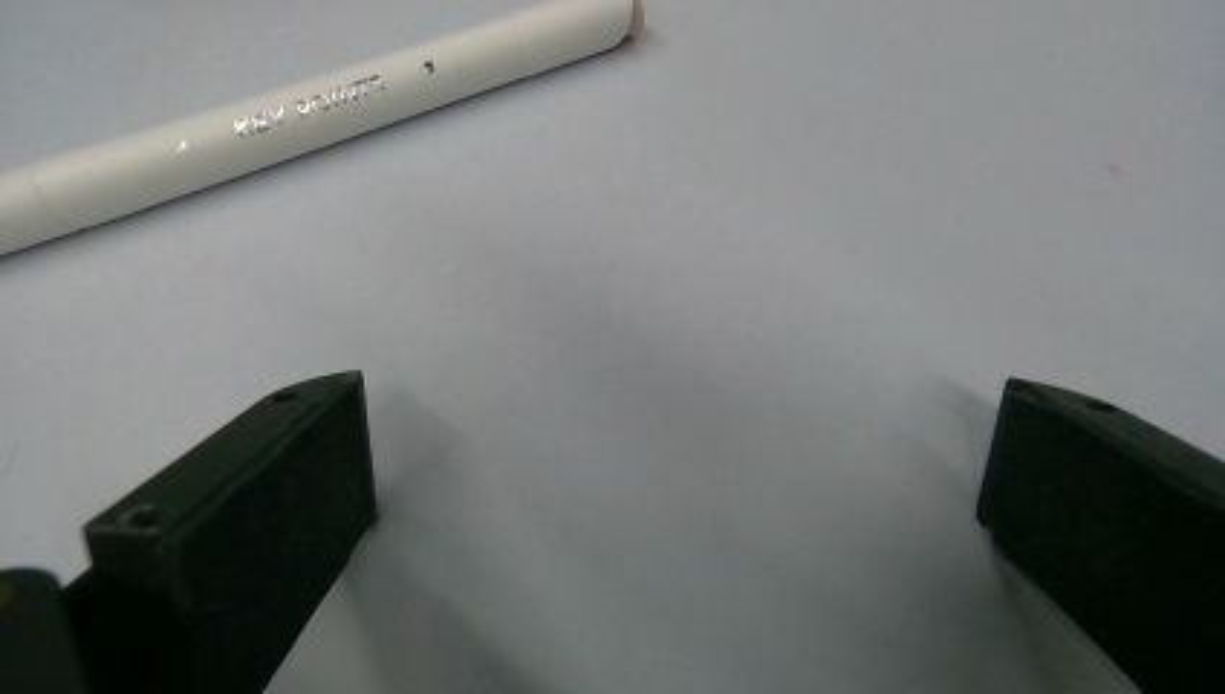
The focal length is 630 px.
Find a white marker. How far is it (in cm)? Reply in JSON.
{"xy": [96, 183], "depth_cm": 11.2}
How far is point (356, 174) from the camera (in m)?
0.124
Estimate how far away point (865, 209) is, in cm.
12.0
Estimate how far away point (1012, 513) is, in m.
0.079
